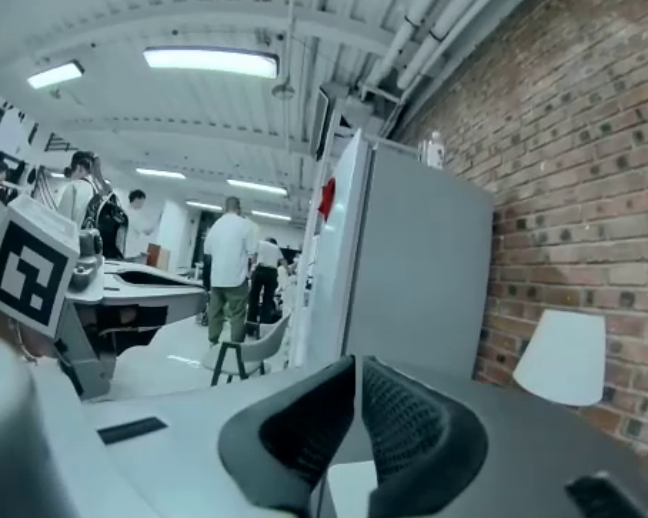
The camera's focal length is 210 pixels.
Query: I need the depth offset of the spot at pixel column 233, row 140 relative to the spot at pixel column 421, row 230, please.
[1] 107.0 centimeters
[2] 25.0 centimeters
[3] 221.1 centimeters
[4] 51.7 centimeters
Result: [3]
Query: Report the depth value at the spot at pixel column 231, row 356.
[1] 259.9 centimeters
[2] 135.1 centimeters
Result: [2]
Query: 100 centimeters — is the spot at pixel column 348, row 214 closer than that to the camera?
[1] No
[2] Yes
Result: [2]
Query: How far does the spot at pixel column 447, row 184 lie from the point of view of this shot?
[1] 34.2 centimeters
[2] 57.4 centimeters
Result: [2]
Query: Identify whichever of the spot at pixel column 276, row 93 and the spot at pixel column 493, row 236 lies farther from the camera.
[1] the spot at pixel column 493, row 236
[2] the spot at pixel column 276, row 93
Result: [2]
